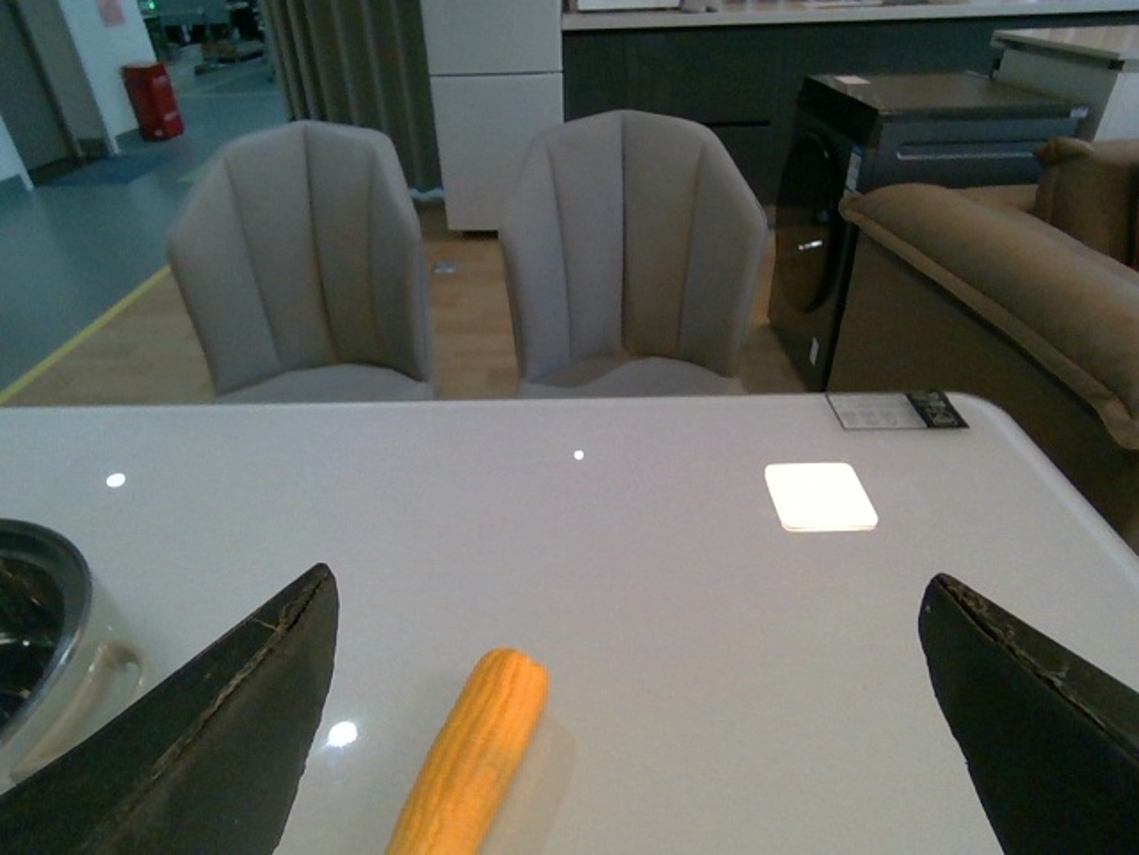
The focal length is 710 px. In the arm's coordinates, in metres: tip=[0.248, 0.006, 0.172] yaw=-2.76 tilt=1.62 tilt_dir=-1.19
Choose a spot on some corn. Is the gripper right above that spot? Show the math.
Corn: pixel (472, 757)
Where the gripper would land: below the picture
Offset right in the picture ≈ -0.070 m
Offset up in the picture ≈ 0.184 m
Picture right, in the arm's axes = (cos(yaw), sin(yaw)) = (cos(-2.76), sin(-2.76)) = (-0.928, -0.372)
Picture up, in the arm's axes = (-sin(yaw), cos(yaw)) = (0.372, -0.928)
Move = offset right × picture right + offset up × picture up = -0.070 × (-0.928, -0.372) + 0.184 × (0.372, -0.928) = (0.133, -0.145) m
Goal = tip + move = (0.248, 0.006) + (0.133, -0.145) = (0.381, -0.139) m
Distance to move = √(0.133² + (-0.145)²) = 0.197 m
Lined up (within 0.02 m)? 0.197 ≥ 0.02, so no
